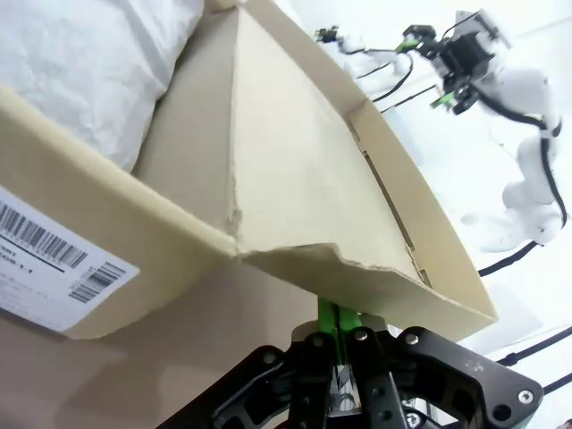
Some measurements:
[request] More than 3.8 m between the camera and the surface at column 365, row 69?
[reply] no
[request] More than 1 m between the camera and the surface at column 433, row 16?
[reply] yes
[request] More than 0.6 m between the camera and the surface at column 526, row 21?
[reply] yes
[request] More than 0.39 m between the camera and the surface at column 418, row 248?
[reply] no
